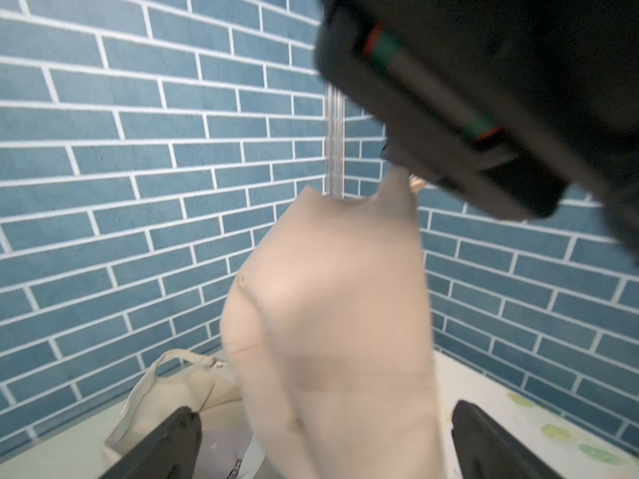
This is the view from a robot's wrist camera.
Relative to the camera, point (267, 192) sits at a depth of 603 mm.
Point (491, 229) lies at roughly 471 mm from the camera.
For point (51, 266) versus point (139, 260), closer to the camera is point (51, 266).
The straight-line distance between point (51, 266) and point (38, 342) is 109 mm.
In this image, the depth of point (112, 275) is roughly 436 mm.
